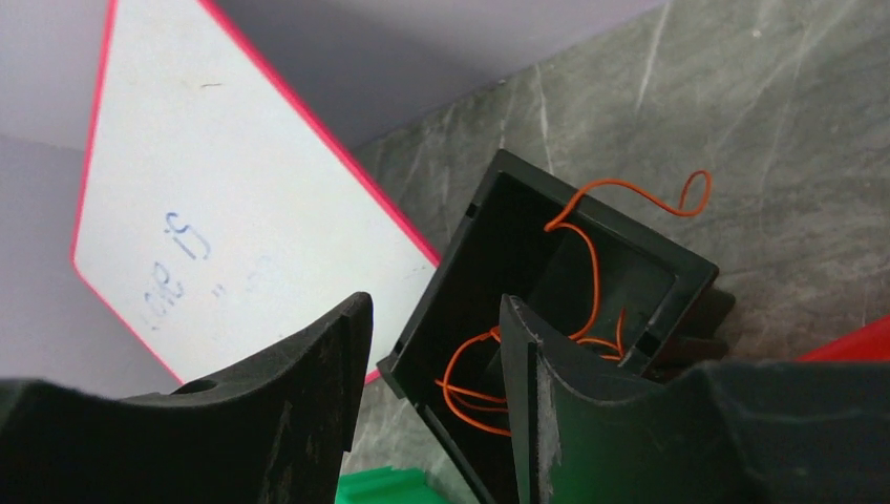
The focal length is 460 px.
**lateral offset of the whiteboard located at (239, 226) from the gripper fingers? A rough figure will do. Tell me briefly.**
Approximately 6 inches left.

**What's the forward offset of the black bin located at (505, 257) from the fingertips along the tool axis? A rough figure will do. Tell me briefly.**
Roughly 3 inches ahead of the tips.

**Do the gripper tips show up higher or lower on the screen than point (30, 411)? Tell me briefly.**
The gripper tips are higher in the image.

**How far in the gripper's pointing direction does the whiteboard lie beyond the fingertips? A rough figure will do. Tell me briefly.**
The whiteboard: 6 inches.

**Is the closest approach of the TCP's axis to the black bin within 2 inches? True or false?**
False

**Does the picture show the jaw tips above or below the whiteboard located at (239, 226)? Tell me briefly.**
The jaw tips appear below the whiteboard located at (239, 226) in the picture.

